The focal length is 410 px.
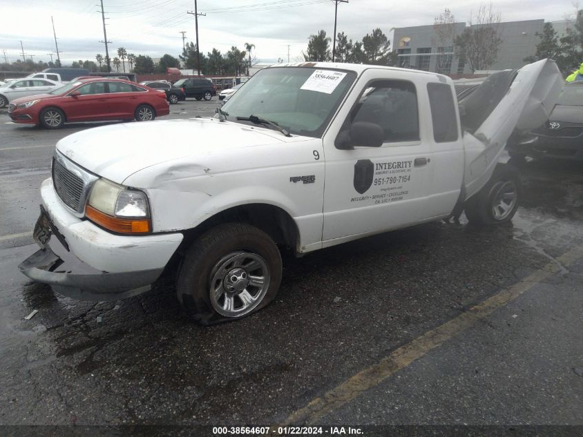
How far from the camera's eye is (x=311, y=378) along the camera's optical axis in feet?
8.15

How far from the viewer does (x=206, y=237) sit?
8.95 feet

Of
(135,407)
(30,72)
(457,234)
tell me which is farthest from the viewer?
(30,72)

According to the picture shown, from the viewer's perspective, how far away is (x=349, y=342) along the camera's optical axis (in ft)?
9.31

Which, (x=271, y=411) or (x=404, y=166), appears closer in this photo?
(x=271, y=411)

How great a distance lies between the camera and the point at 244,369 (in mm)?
2543

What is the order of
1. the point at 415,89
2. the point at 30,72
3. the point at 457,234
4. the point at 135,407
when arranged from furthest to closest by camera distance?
1. the point at 30,72
2. the point at 457,234
3. the point at 415,89
4. the point at 135,407

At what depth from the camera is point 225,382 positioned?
2.43m

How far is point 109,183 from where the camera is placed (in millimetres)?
2493

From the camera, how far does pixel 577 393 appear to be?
244 centimetres

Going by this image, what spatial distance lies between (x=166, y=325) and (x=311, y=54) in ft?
166

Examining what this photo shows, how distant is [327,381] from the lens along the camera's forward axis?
2463 millimetres

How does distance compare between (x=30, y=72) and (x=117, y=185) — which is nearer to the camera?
(x=117, y=185)

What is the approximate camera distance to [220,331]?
2898 millimetres

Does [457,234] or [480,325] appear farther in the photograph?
[457,234]

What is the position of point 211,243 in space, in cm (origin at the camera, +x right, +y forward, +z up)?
(-52, 270, -16)

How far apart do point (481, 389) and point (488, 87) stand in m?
3.75

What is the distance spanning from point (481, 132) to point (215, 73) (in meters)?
68.3

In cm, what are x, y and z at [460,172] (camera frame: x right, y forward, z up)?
(173, 423, 47)

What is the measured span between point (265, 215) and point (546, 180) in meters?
6.92

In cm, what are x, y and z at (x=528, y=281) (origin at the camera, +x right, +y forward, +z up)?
(219, 382, -58)

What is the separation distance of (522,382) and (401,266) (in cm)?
164

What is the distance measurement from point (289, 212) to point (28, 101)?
13.1 meters
